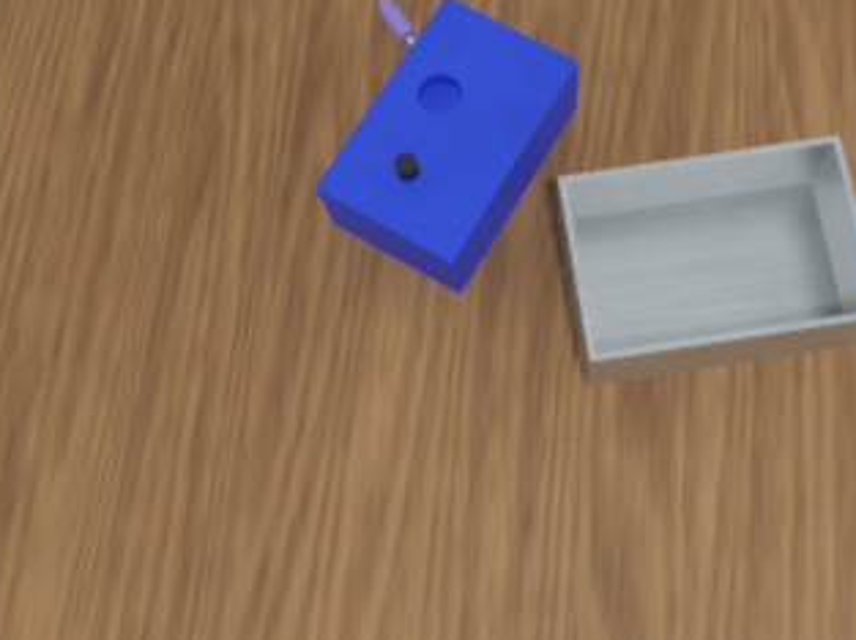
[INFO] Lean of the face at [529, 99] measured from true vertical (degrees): 90
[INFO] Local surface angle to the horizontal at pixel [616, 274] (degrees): 0
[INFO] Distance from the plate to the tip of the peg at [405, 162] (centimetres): 0.9
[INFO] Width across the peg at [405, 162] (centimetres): 1.0
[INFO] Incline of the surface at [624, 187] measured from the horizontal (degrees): 89
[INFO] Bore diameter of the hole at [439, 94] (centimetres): 1.9
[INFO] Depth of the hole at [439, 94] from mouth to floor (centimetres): 0.8
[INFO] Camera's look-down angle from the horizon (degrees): 73
